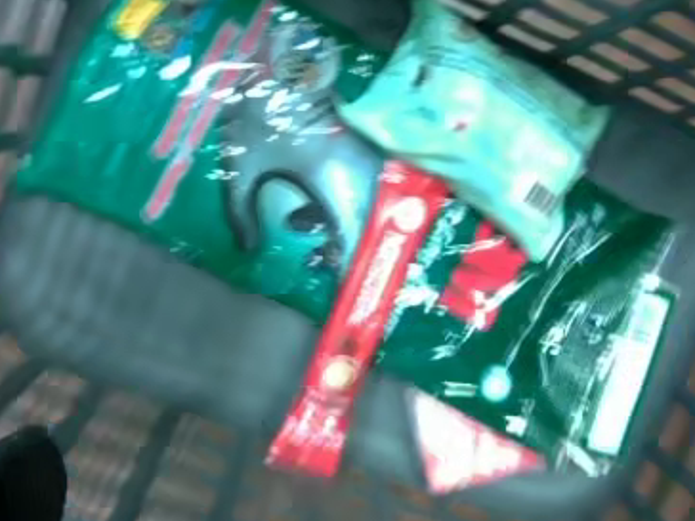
need to line up on the pale packet near (x=470, y=98), how much each way
1. 1.5 inches right / 0.2 inches up
2. 1.5 inches left / 0.2 inches up
Answer:
1
Report the horizontal and vertical correction that brings the gripper in line with the green packet near (x=184, y=109).
1. 3.6 inches right / 0.1 inches up
2. 3.6 inches left / 0.1 inches up
Answer:
2
Does reaching the red stick pack mean moving the hand left or right?
1. left
2. right
Answer:
1
In gripper-forward terms, how far away is the red stick pack from the tips?
1. 4.0 inches
2. 7.2 inches
Answer:
2
The pale packet near (x=470, y=98): still ahead of the fingertips after they advance 20 inches in the direction they face?
1. No
2. Yes
Answer:
1
